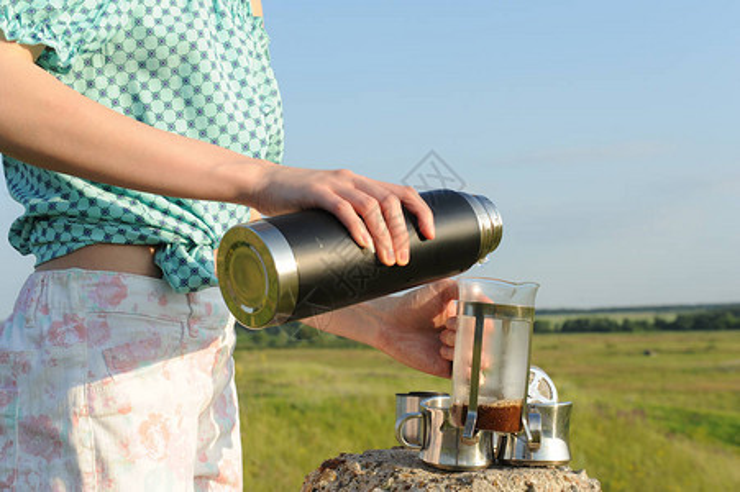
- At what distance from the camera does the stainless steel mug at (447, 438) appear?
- Close to 109.7 cm.
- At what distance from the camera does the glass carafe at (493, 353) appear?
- Close to 107.1 cm.
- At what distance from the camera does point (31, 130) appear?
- Close to 84.9 cm.
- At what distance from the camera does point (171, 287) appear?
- Close to 98.4 cm.
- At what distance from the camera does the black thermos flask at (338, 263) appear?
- Close to 86.4 cm.
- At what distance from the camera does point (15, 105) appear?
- Close to 84.7 cm.
